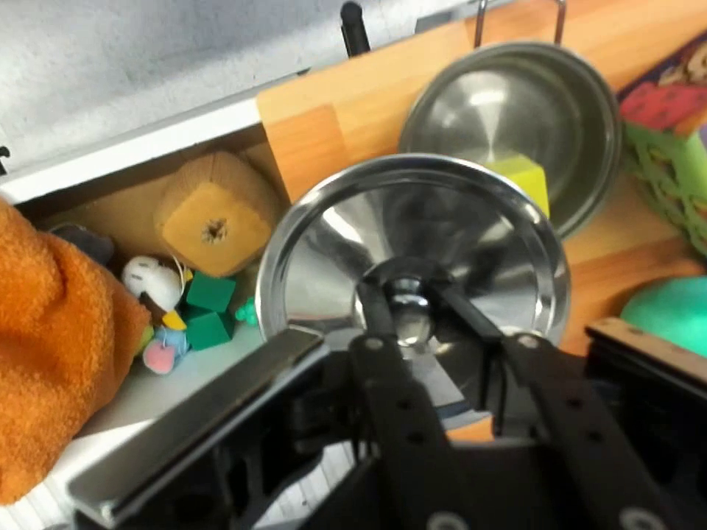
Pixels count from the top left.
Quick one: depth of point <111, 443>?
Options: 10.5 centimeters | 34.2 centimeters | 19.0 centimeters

34.2 centimeters

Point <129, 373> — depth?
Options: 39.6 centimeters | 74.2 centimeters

39.6 centimeters

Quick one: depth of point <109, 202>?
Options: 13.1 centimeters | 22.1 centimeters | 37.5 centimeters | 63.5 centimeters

37.5 centimeters

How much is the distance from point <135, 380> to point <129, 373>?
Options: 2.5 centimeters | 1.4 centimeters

1.4 centimeters

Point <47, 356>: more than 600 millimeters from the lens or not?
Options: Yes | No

No

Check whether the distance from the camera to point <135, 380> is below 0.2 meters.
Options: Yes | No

No

